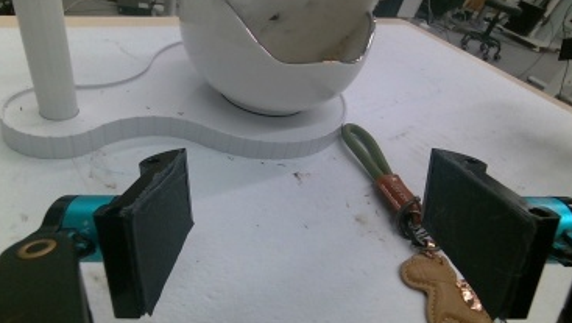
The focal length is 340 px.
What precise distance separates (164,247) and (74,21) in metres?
0.339

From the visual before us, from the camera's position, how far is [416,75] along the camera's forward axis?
451 mm

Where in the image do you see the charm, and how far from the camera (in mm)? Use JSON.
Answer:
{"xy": [446, 303], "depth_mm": 178}

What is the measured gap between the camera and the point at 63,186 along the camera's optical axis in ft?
0.580

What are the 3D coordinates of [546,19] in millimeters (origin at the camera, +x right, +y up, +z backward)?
(2640, 1440, -3500)

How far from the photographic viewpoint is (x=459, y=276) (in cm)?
19.5

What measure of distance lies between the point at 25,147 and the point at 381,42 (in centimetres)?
47.8

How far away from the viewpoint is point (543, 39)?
359.0cm

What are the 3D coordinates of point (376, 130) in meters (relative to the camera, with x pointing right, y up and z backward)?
(0.082, 0.028, -0.311)

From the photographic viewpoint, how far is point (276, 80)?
20.8 centimetres

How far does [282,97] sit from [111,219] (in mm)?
168

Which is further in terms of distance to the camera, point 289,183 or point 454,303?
point 289,183

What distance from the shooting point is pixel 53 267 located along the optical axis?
2.19 inches

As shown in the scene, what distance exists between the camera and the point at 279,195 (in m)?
0.213

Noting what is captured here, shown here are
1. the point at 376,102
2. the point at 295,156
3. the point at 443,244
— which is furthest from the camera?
the point at 376,102

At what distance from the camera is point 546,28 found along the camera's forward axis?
3535 millimetres

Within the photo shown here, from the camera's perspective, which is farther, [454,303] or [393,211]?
[393,211]

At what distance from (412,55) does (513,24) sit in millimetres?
4027
